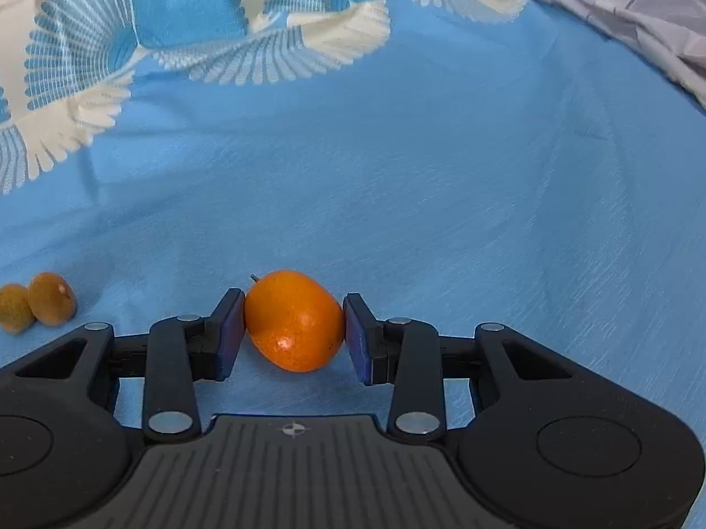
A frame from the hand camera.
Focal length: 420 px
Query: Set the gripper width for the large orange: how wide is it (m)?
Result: A gripper closing on the large orange needs an opening of about 0.034 m.
